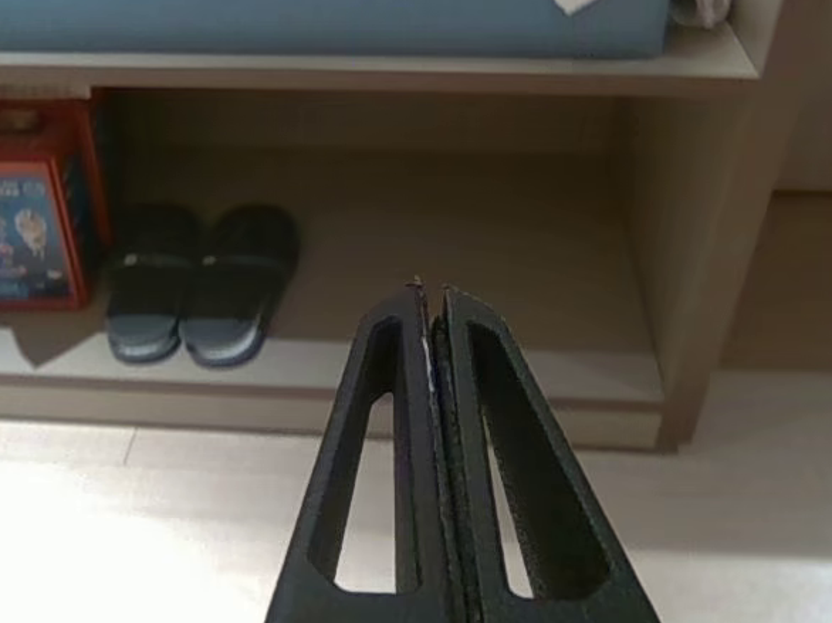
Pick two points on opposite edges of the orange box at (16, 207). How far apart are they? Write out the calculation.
Physical size ≈ 19.8 cm
Endpoints: (1, 134), (37, 308)
Apparent size = √((37 - 1)² + (308 - 134)²) = 178 px
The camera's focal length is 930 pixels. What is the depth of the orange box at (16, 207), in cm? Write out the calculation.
Distance from the camera = focal length · physical size / apparent size = 930 · 19.8 / 178 = 103.4 cm
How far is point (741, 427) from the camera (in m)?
1.019
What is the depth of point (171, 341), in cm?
101.1
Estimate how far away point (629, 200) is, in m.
1.146
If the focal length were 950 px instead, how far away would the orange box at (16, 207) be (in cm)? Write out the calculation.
Distance from the camera = focal length · physical size / apparent size = 950 · 19.8 / 178 = 105.7 cm
